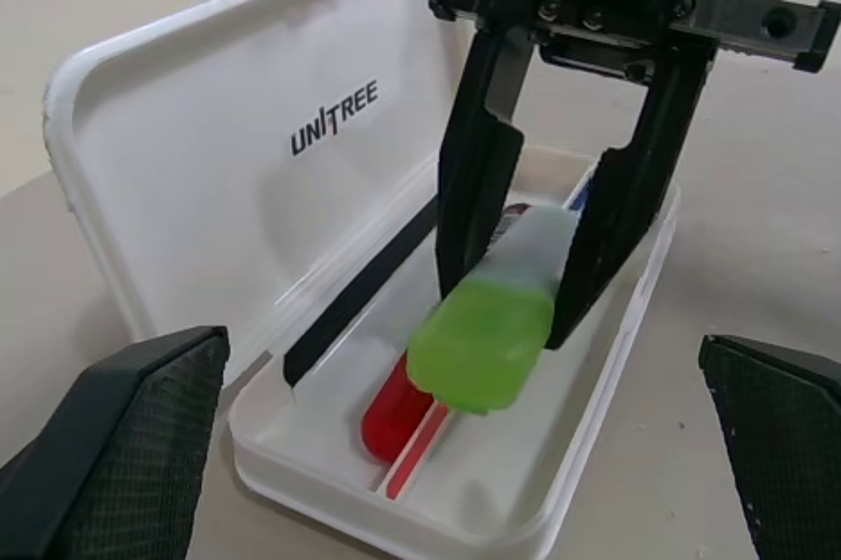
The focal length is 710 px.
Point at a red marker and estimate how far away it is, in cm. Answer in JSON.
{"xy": [388, 413], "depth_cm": 19.1}
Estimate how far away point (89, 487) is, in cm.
6.2
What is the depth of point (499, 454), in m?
0.19
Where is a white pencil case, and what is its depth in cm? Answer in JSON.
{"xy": [436, 532], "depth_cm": 15.5}
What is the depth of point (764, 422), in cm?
8.6
